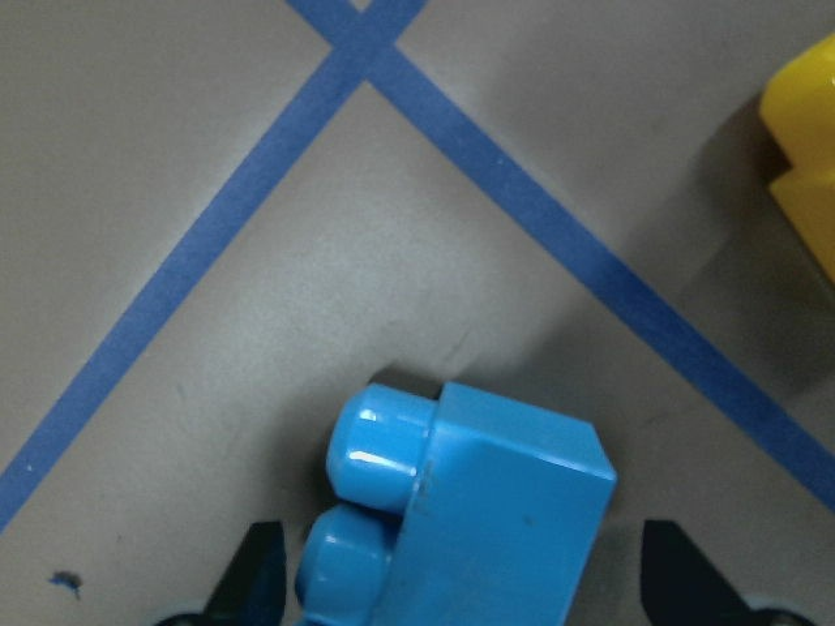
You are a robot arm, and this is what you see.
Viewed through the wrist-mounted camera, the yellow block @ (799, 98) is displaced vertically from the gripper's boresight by 4 inches up.
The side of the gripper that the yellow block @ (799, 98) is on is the right.
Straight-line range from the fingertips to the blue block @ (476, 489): 2 inches.
